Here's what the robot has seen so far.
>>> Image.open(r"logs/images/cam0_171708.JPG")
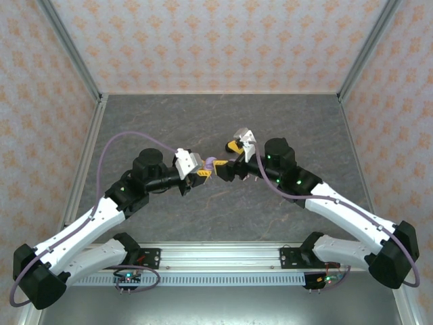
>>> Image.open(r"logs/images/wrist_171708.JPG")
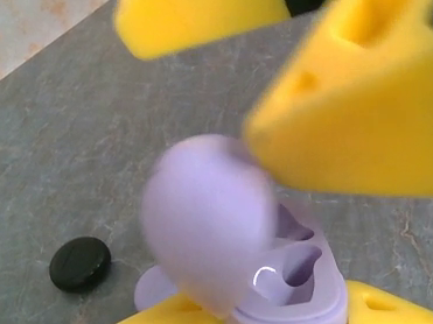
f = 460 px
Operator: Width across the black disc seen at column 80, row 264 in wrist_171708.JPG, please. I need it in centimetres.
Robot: about 5.0 centimeters
